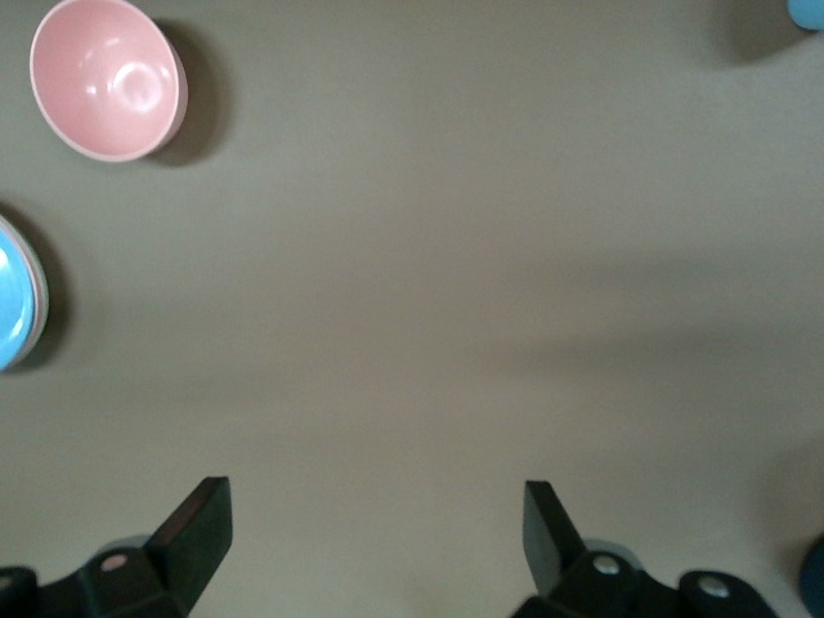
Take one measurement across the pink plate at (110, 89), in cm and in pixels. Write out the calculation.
Actual size ≈ 14.3 cm
Edge pixels: (31, 81), (186, 81)
Apparent size = 186 - 31 = 155 px
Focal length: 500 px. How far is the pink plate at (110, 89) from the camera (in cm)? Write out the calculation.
Distance = focal length * actual size / apparent size = 500 * 14.3 / 155 = 46.1 cm
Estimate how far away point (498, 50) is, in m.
0.458
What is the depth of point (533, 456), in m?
0.556
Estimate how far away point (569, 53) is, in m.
0.455
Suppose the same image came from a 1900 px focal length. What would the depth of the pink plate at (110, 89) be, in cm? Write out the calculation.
Distance = focal length * actual size / apparent size = 1900 * 14.3 / 155 = 175.3 cm
